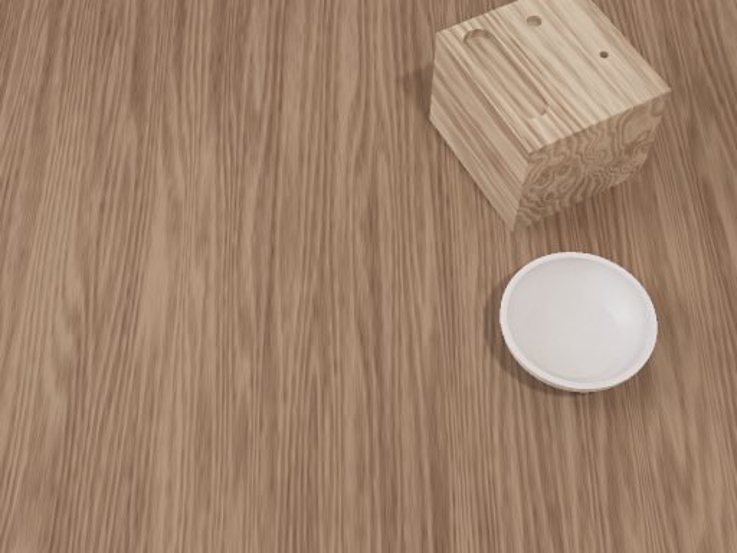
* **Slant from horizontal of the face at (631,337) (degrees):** 44
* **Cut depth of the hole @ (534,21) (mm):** 4
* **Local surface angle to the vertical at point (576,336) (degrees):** 90
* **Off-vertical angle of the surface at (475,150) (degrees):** 0
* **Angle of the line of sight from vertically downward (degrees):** 31
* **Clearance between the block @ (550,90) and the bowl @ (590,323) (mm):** 33
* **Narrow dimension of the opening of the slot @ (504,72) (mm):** 18
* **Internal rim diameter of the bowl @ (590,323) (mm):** 74
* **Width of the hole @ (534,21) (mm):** 8
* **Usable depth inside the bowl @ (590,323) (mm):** 18
